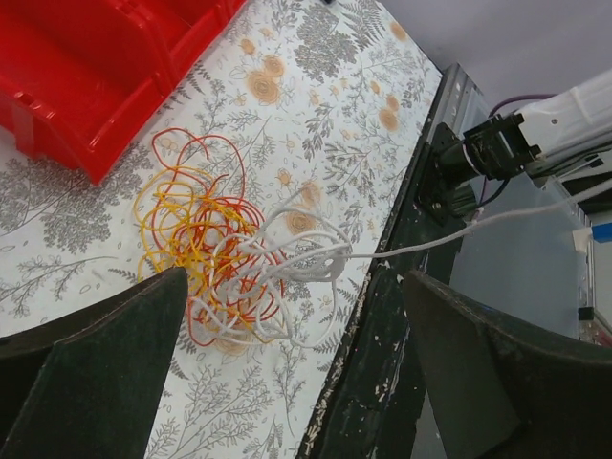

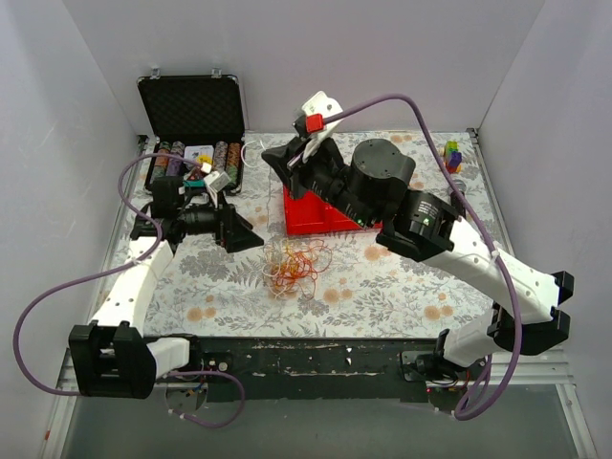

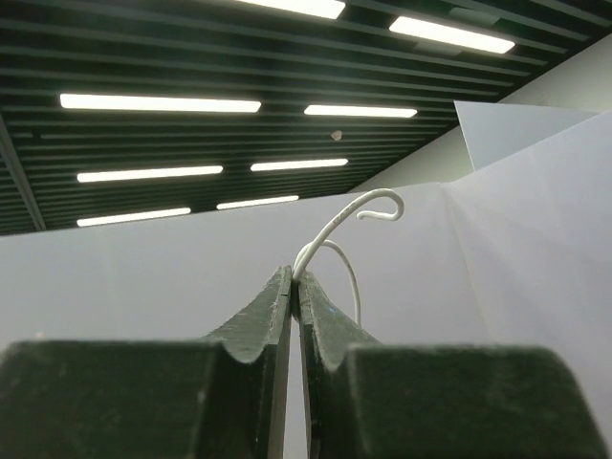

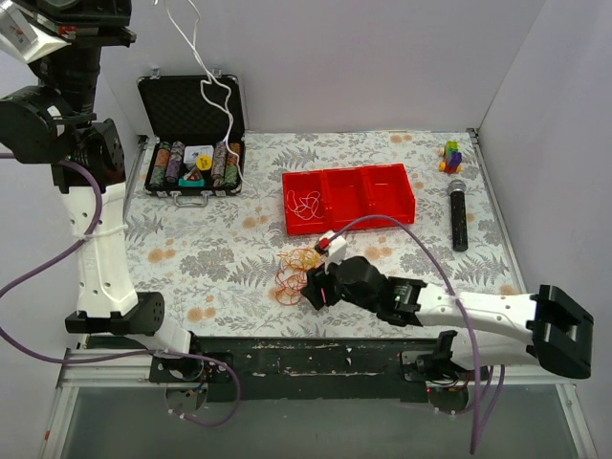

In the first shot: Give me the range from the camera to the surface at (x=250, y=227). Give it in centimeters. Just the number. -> 38.2
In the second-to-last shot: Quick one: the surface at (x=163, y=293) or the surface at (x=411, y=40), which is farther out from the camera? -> surface at (x=411, y=40)
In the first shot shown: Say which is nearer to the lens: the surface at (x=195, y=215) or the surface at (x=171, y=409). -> surface at (x=171, y=409)
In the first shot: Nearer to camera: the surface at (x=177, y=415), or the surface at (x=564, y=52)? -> surface at (x=177, y=415)
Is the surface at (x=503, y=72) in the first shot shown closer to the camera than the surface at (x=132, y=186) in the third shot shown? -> yes
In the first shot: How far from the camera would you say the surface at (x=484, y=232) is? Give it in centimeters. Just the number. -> 64.6
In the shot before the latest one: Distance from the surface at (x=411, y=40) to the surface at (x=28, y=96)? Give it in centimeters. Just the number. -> 222.6
